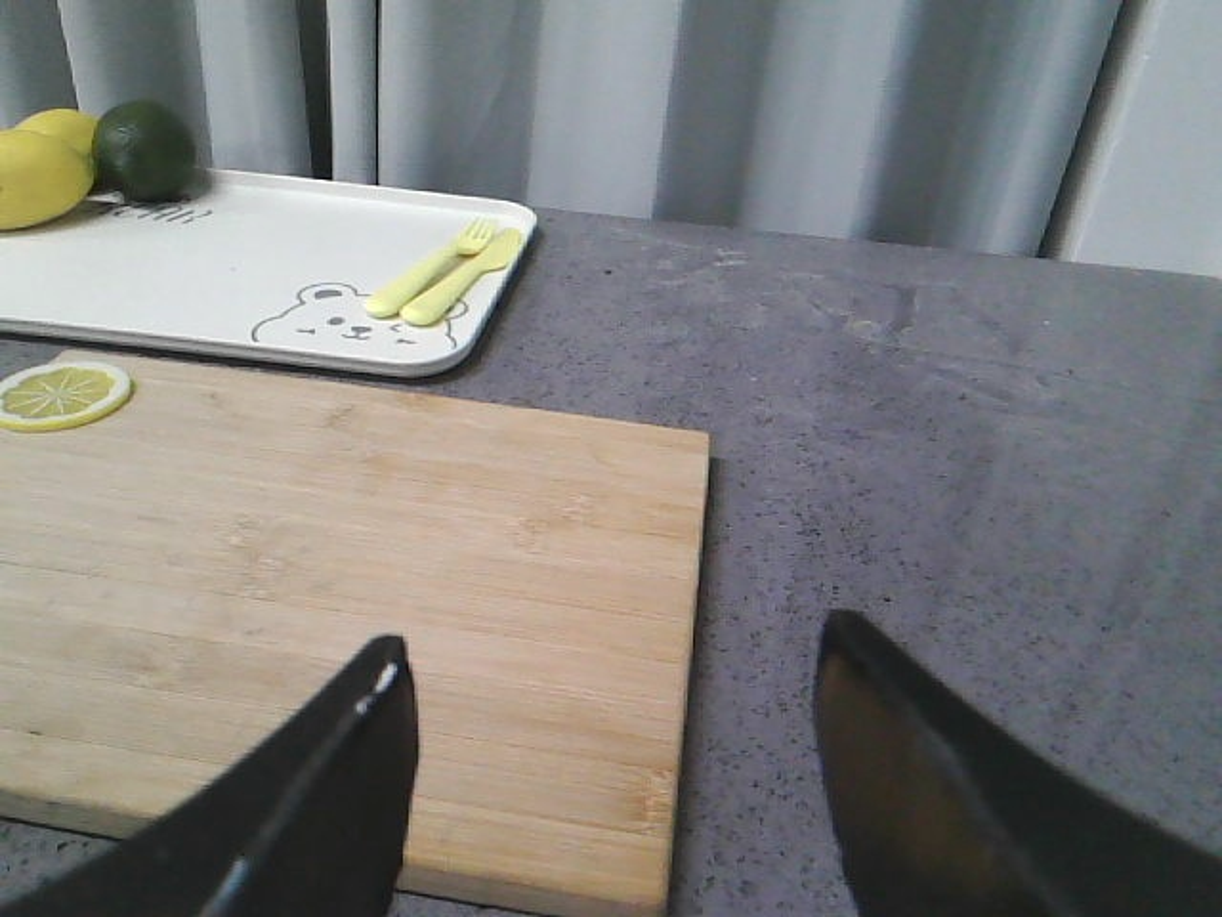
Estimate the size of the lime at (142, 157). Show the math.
Real size ~ 6.9 cm
Edges: (138, 200), (149, 99)
Size in the image = sqrt((149 - 138)**2 + (200 - 99)**2) = 102 px
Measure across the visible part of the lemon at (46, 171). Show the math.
Real size ~ 5.3 cm
Edges: (46, 136), (46, 220)
Size in the image = 220 - 136 = 84 px
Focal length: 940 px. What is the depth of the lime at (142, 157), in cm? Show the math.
Distance from the camera = focal length * real size / size in the image = 940 * 6.9 / 102 = 63.6 cm
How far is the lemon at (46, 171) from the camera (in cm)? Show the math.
Distance from the camera = focal length * real size / size in the image = 940 * 5.3 / 84 = 59.3 cm
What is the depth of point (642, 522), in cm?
38.2
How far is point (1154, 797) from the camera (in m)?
0.31
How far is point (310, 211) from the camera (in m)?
0.69
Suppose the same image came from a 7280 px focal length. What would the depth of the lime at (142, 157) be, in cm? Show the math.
Distance from the camera = focal length * real size / size in the image = 7280 * 6.9 / 102 = 492.5 cm
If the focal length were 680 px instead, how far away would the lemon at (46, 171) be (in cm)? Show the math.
Distance from the camera = focal length * real size / size in the image = 680 * 5.3 / 84 = 42.9 cm
